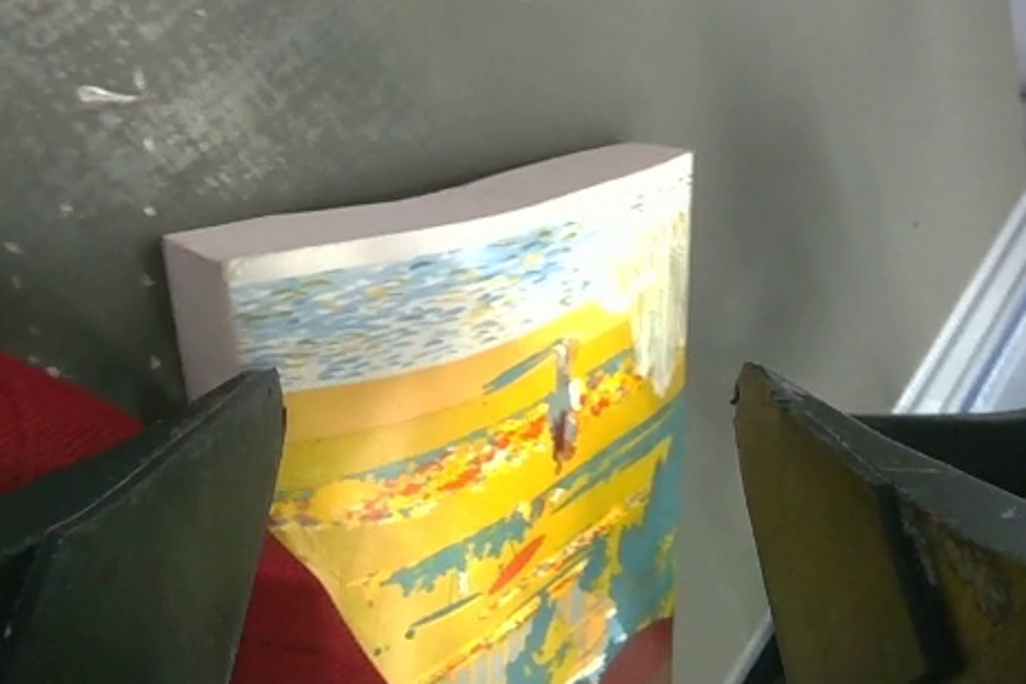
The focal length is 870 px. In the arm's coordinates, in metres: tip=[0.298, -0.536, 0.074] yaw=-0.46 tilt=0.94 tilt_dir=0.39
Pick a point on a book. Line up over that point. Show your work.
Book: at (474, 343)
Where the gripper would land: (440, 366)
Offset right in the picture ≈ 0.008 m
Offset up in the picture ≈ 0.002 m
Picture right, in the arm's axes = (cos(yaw), sin(yaw)) = (cos(-0.46), sin(-0.46)) = (0.896, -0.444)
Picture up, in the arm's axes = (-sin(yaw), cos(yaw)) = (0.444, 0.896)
Move = offset right × picture right + offset up × picture up = 0.008 × (0.896, -0.444) + 0.002 × (0.444, 0.896) = (0.008, -0.002) m
Target = tip + move = (0.298, -0.536) + (0.008, -0.002) = (0.306, -0.538) m
Distance to move = √(0.008² + (-0.002)²) = 0.008 m
Already lined up (within 0.02 m)? 0.008 < 0.02, so yes
